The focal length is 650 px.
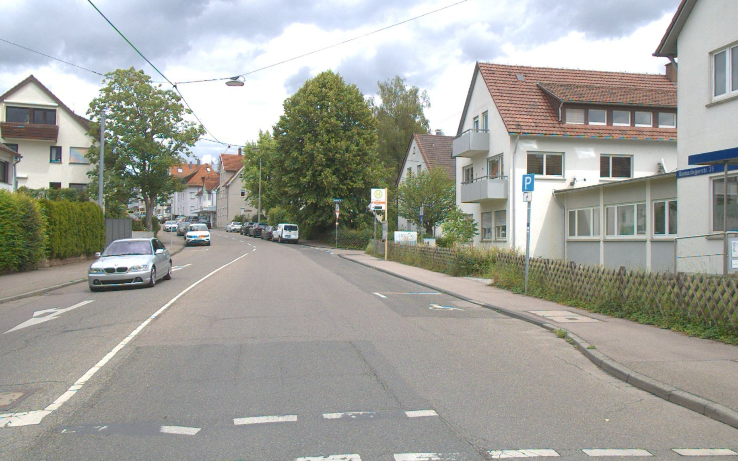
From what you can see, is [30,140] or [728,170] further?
[30,140]

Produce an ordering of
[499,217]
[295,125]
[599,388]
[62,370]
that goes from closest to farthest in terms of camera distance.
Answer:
[599,388] < [62,370] < [499,217] < [295,125]

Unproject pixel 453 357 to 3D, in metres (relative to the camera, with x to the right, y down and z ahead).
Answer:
(1.05, 1.51, 8.06)

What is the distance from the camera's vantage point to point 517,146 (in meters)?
33.3

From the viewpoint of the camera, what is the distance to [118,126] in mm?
49118

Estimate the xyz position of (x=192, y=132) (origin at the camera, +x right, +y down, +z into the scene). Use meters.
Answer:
(-14.17, -7.48, 52.28)

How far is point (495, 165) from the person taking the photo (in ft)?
124

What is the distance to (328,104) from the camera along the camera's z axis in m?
61.4

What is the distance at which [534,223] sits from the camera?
3361 centimetres

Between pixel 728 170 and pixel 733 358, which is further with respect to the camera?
pixel 728 170

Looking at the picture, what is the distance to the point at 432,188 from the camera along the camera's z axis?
2355 inches

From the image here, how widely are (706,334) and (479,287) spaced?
8.68 metres

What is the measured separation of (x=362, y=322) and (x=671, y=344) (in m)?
4.78

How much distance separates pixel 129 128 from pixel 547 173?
34032 mm

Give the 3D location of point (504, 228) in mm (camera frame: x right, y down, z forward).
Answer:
(7934, -106, 38009)

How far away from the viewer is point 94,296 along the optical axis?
17.2 meters

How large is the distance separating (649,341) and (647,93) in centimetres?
3238

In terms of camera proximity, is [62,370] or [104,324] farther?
[104,324]

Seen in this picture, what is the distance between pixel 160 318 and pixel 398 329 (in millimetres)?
4336

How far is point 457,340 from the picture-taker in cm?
939

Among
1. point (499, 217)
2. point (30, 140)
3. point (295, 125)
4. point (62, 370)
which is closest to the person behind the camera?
point (62, 370)

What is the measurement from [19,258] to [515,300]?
16.9 metres

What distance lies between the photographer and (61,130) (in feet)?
168
